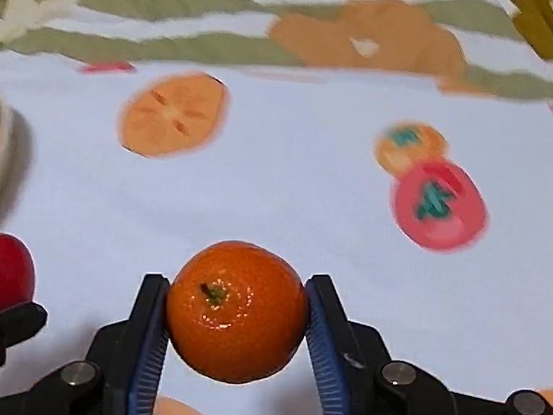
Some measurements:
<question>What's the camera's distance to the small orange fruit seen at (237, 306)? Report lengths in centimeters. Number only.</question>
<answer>10.1</answer>
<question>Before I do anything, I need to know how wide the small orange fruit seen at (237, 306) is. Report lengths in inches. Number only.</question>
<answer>1.4</answer>
